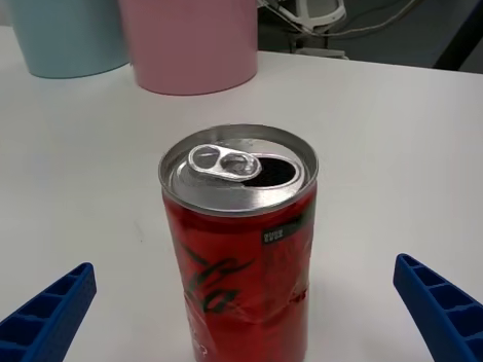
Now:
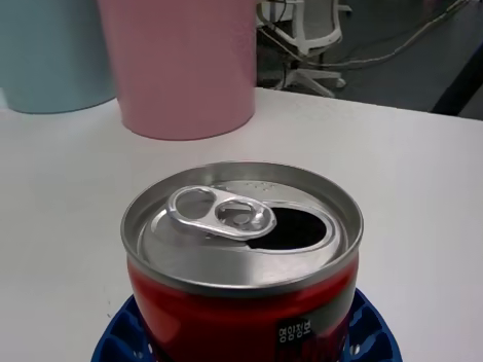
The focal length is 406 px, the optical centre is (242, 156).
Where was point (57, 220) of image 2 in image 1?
[85, 158]
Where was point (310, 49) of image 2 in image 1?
[315, 27]
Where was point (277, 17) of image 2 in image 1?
out of view
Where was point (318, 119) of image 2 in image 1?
[315, 75]
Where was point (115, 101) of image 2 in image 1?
[129, 65]
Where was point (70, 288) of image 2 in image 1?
[101, 206]
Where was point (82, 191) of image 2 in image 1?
[105, 136]
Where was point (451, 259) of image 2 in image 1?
[428, 178]
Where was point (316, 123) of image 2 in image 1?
[313, 78]
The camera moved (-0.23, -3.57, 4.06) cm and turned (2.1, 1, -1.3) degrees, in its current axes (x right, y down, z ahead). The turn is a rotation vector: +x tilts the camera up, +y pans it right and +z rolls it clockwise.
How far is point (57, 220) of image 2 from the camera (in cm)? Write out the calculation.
Match in image 1: (85, 158)
Lens distortion: small
With the camera's turn undone = (85, 158) rotated by (-2.1, -1, 1.3) degrees = (77, 169)
Disparity in y = 169 - 220 = -51 px
Pixels from centre = 169 - 156 = 13 px
Depth = (focal length × move down - pixels from centre × move ahead) / disparity = (406 × (-3.57) - 13 × 4.06) / (-51) = (-1449.42 - 52.78) / (-51) = -1502.2 / (-51) = 29.5 cm
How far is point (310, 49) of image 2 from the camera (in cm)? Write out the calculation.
Match in image 1: (315, 27)
Lens distortion: small
With the camera's turn undone = (315, 27) rotated by (-2.1, -1, 1.3) degrees = (310, 45)
Disparity in y = 45 - 49 = -4 px, too small to triangulate
Estimated depth ≈ 235.8 cm
